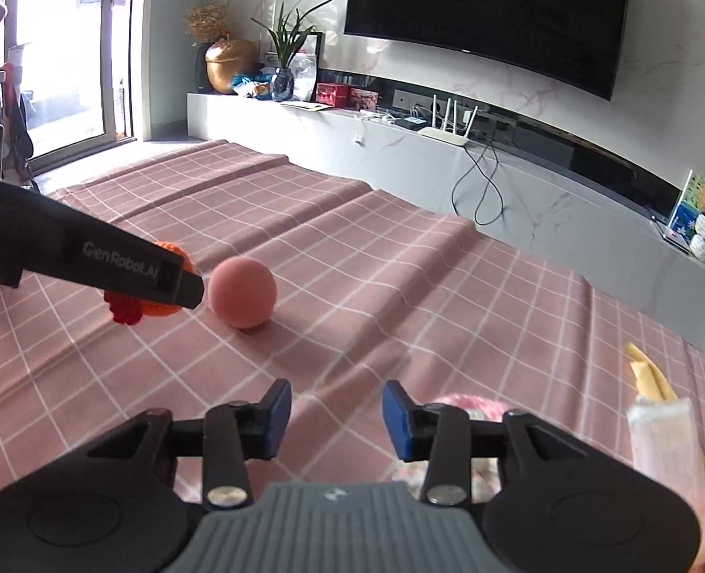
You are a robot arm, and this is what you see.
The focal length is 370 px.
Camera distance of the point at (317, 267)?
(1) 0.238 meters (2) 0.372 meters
2
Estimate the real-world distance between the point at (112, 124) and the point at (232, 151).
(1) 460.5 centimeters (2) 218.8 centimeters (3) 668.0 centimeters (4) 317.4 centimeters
2
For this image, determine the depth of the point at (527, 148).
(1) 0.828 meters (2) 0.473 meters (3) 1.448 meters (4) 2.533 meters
3
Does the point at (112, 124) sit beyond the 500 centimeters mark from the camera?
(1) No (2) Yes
1
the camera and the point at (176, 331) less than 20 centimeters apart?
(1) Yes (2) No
2
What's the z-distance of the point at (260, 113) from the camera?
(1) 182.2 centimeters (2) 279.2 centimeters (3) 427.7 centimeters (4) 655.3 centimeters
1
